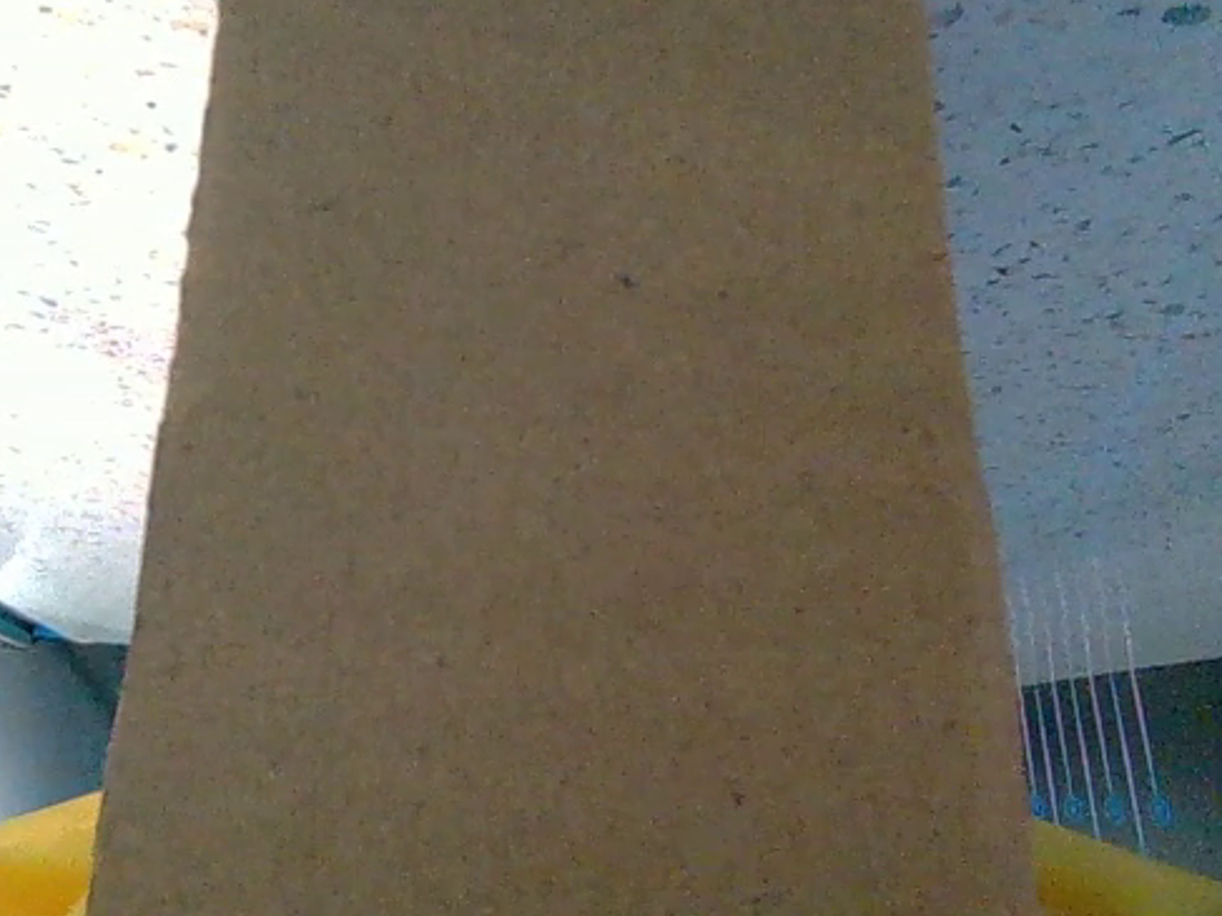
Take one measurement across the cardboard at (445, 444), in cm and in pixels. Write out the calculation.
True span ≈ 4.8 cm
Edge pixels: (156, 444), (974, 444)
Apparent span = 974 - 156 = 818 px
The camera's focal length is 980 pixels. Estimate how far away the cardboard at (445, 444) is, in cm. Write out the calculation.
Distance from the camera = focal length × true span / apparent span = 980 × 4.8 / 818 = 5.8 cm
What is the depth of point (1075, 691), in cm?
66.7
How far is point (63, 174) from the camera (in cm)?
15.9
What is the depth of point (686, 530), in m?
0.057
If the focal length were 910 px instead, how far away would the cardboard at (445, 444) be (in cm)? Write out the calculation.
Distance from the camera = focal length × true span / apparent span = 910 × 4.8 / 818 = 5.3 cm
